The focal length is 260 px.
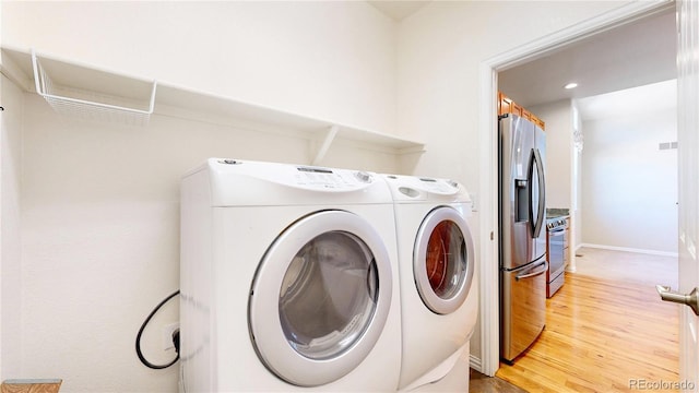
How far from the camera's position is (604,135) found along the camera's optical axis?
5.45m

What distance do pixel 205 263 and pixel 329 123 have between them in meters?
0.99

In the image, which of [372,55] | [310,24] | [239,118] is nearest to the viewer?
[239,118]

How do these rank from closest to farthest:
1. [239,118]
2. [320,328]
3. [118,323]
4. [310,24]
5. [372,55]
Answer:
1. [320,328]
2. [118,323]
3. [239,118]
4. [310,24]
5. [372,55]

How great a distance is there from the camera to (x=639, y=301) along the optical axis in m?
2.80

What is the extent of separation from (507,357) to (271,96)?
7.36 feet

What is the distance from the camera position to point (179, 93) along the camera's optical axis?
1.04 m

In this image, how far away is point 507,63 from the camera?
1.62 meters

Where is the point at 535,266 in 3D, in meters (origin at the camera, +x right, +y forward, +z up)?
(1.41, 1.99, -0.53)

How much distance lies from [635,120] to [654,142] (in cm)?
52

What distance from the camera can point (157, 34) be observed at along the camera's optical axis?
3.87ft

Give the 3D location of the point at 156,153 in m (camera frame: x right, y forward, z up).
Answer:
(-0.84, 1.14, 0.19)

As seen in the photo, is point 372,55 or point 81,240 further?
point 372,55

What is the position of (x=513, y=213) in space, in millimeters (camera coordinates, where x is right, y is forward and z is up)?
(1095, 1758, -113)

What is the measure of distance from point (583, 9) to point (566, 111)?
339 cm

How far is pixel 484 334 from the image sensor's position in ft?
5.49

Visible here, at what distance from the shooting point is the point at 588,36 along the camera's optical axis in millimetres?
1339

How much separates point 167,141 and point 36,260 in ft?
1.98

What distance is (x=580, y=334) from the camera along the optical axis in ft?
7.13

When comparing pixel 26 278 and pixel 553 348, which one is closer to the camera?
pixel 26 278

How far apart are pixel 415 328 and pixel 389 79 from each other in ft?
6.28

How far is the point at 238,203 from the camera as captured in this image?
0.66 metres

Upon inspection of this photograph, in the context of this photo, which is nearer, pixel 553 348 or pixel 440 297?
pixel 440 297
